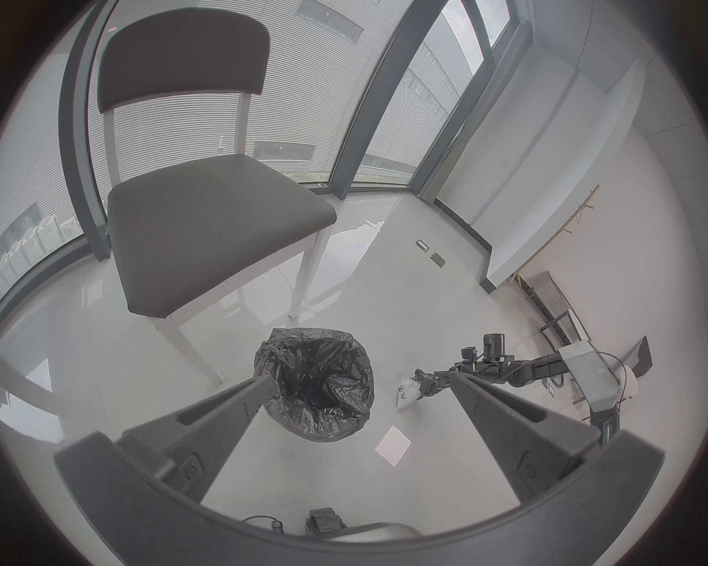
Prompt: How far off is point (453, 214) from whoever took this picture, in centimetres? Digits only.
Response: 242.9

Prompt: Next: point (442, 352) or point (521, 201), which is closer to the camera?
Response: point (442, 352)

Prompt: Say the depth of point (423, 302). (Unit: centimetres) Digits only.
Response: 102.0

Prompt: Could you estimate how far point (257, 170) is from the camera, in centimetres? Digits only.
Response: 37.0

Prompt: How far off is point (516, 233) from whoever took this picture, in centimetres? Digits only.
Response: 159.0

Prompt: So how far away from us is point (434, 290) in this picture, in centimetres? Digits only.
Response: 114.5

